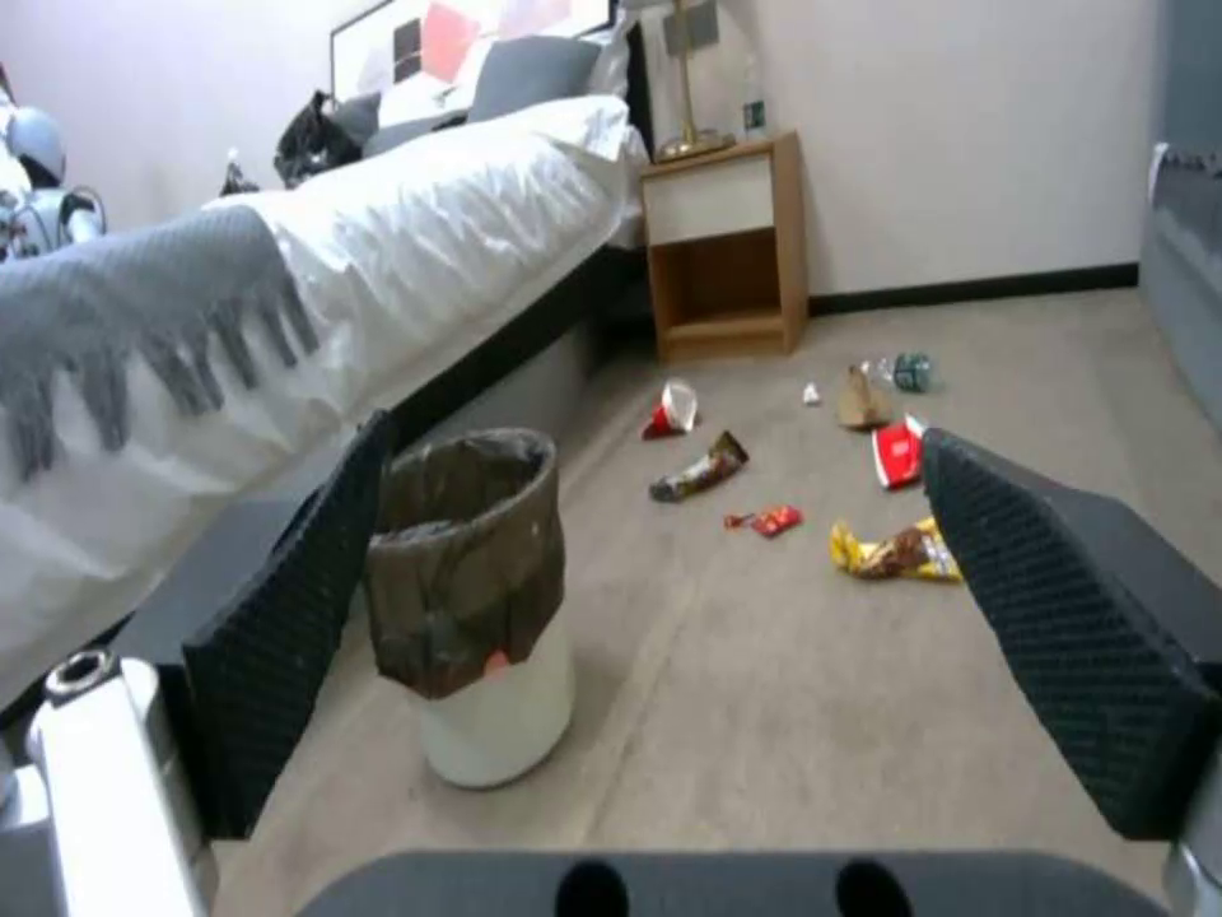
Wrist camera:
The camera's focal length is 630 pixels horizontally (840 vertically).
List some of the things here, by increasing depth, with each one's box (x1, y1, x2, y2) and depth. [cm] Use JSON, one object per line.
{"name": "white trash can", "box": [367, 430, 574, 787], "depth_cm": 62.3}
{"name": "gray throw blanket", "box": [0, 205, 318, 480], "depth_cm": 76.7}
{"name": "yellow snack wrapper", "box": [829, 517, 962, 583], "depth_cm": 85.6}
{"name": "red candy wrapper", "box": [724, 504, 803, 539], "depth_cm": 103.6}
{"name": "red candy wrapper", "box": [872, 415, 925, 490], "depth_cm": 109.5}
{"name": "dark brown snack wrapper", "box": [649, 430, 750, 503], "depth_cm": 122.0}
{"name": "clear plastic bottle", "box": [892, 352, 937, 392], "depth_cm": 134.6}
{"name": "red paper cup", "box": [642, 380, 698, 439], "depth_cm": 142.7}
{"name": "wooden nightstand", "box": [643, 132, 808, 360], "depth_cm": 165.7}
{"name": "clear plastic bottle", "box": [742, 55, 768, 141], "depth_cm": 171.2}
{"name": "brass table lamp", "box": [625, 0, 736, 163], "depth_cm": 175.4}

